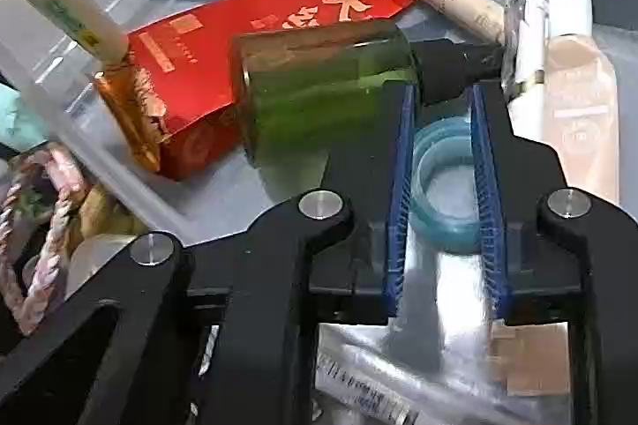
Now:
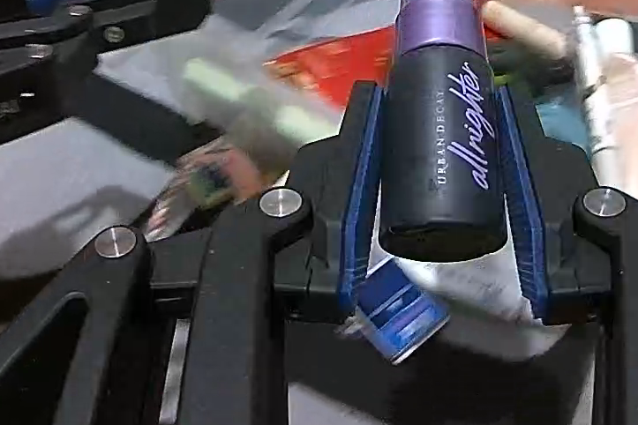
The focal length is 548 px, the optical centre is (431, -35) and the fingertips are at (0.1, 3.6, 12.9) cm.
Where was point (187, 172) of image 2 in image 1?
[17, 185]
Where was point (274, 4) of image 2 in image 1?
out of view
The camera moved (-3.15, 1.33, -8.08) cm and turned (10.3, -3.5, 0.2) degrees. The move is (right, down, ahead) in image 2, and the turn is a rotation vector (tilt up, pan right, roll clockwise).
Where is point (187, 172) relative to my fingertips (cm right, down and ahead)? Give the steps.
In image 1: (17, 185)
Lens distortion: too large to triangulate
Estimated depth ≈ 22.5 cm
Right of the camera ≈ -11.5 cm
Down from the camera ≈ 9.7 cm
From the fingertips = (right, down, depth) - fingertips = (-11.5, 9.7, 22.5) - (0.1, 3.6, 12.9) = (-11.6, 6.1, 9.6) cm
Is that point where the fingertips would close? no
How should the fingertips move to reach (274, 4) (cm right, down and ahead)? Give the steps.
In image 1: out of view, so can't triangulate
Estimated depth ≈ 30.8 cm
Right of the camera ≈ -9.1 cm
Down from the camera ≈ 2.3 cm
From the fingertips = (right, down, depth) - fingertips = (-9.1, 2.3, 30.8) - (0.1, 3.6, 12.9) = (-9.2, -1.3, 17.9) cm
Is that point where the fingertips would close? no
